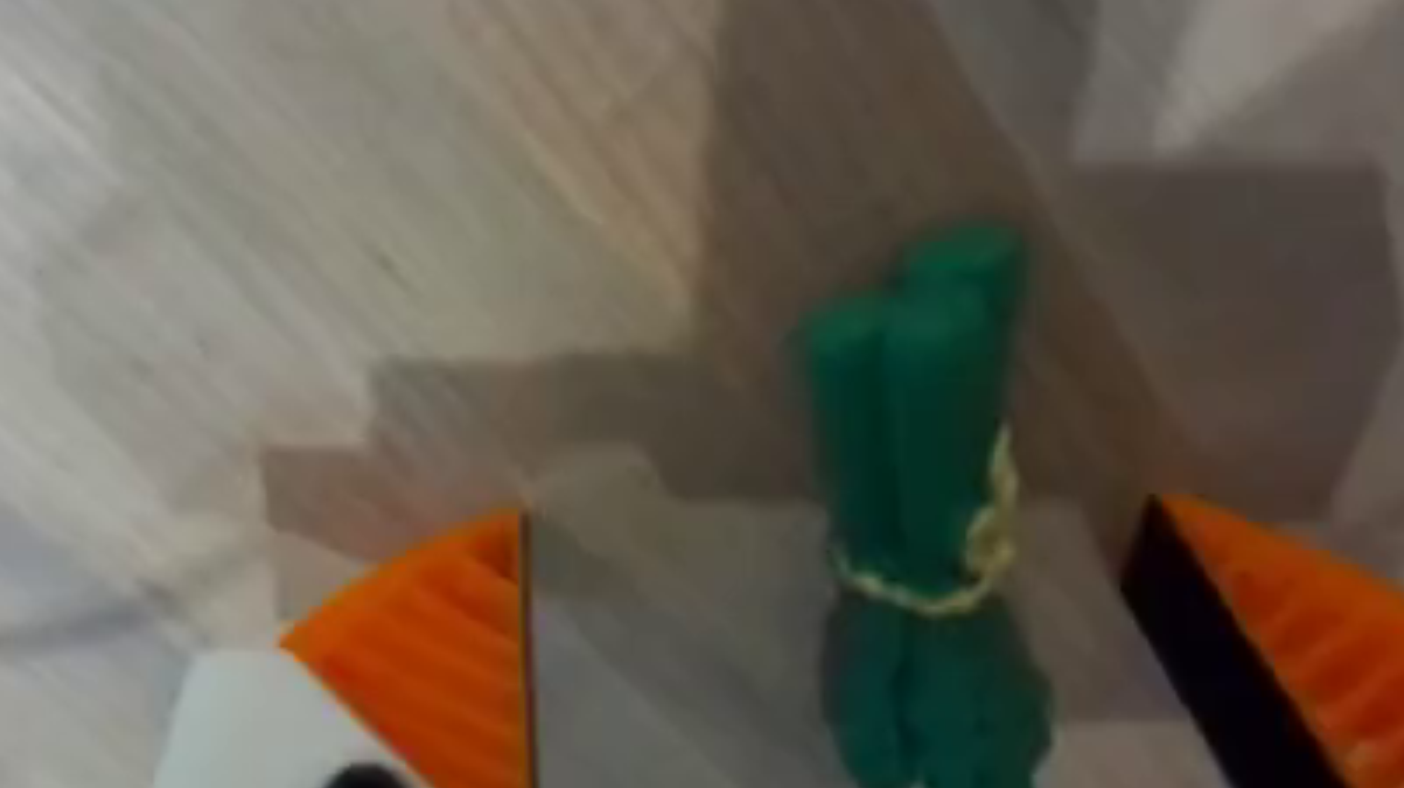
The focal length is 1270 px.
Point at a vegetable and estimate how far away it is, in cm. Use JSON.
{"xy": [926, 534], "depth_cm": 17.1}
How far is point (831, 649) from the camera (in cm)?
20.8
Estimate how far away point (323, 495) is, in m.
0.193
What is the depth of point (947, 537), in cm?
17.1
